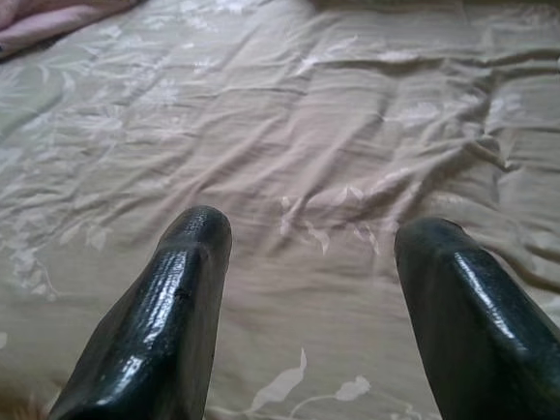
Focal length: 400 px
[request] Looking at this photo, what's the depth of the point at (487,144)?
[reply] Roughly 52.0 centimetres.
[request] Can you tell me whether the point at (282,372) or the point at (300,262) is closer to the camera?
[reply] The point at (282,372).
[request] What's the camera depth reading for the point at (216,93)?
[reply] Roughly 67.2 centimetres.
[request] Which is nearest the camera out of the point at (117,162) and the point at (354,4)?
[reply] The point at (117,162).
